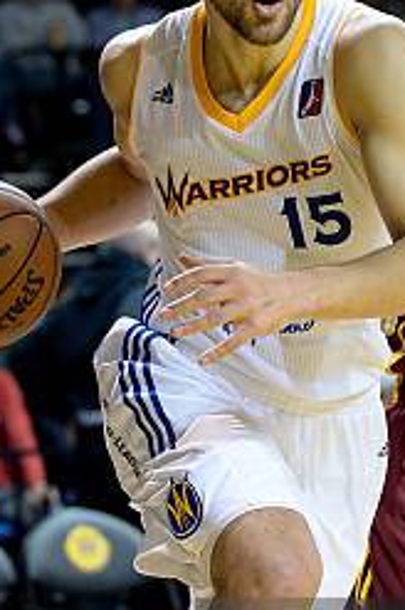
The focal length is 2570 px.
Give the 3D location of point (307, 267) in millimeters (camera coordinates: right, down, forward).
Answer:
(197, -70, 4832)

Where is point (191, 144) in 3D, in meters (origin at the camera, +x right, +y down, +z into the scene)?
(-0.02, -0.31, 4.97)

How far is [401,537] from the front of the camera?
5.61 metres

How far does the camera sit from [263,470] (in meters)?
4.67

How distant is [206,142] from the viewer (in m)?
4.94

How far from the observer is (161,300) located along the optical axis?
4974 mm

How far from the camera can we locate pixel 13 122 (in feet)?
50.0

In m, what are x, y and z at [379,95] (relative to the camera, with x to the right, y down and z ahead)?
(0.32, -0.38, 4.72)

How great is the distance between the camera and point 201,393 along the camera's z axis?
15.9 ft

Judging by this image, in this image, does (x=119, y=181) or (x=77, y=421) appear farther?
(x=77, y=421)

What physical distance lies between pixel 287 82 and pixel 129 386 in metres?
0.65

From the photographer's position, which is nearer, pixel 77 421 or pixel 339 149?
pixel 339 149

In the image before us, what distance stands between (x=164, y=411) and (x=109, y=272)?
19.8 ft

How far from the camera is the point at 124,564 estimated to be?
388 inches

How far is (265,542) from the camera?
446cm

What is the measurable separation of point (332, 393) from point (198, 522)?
474mm

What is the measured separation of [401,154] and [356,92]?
0.18 metres

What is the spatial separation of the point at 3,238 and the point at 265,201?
1.74 feet

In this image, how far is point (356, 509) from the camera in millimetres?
4932

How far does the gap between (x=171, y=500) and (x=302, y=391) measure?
0.39m
